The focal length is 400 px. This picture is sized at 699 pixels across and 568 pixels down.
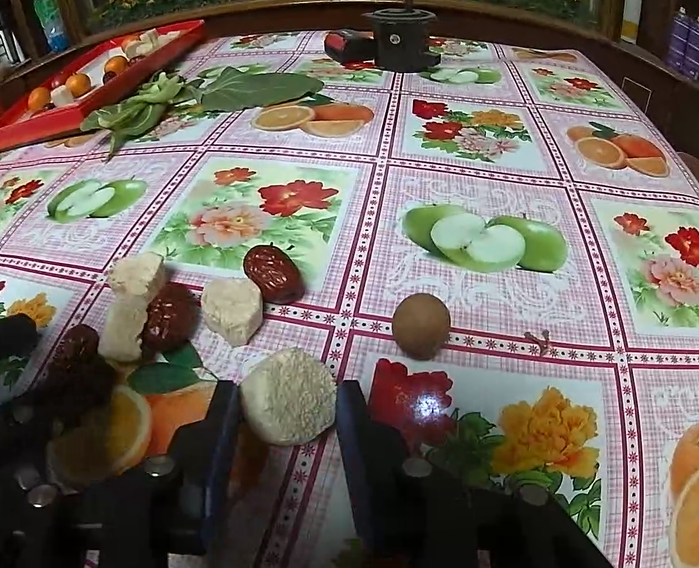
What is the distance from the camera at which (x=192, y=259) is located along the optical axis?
0.154 metres

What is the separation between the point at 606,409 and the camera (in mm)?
106

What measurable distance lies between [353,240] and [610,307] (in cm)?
11.0

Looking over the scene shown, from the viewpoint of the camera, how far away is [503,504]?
0.072m

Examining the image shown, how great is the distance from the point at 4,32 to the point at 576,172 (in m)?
1.759

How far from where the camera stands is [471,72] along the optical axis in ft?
0.990

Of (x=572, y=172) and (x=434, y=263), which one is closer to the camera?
(x=434, y=263)

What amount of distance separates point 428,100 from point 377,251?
0.164 meters

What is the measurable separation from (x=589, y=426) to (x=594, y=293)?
0.058m

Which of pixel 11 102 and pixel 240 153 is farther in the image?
pixel 11 102

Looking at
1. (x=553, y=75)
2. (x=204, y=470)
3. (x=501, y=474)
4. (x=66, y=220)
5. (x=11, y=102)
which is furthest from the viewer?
(x=11, y=102)

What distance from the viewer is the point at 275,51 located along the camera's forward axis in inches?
14.05

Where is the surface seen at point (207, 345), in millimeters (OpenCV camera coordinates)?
(-48, 21, 127)

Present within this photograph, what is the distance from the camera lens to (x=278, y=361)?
11.2 cm

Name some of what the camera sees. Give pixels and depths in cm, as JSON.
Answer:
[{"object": "date", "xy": [81, 350], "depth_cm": 11.2}]

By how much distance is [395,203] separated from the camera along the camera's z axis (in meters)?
0.178

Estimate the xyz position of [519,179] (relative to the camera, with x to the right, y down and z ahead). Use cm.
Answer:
(9.1, -5.5, 19.1)

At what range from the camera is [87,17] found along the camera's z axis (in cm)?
82.5
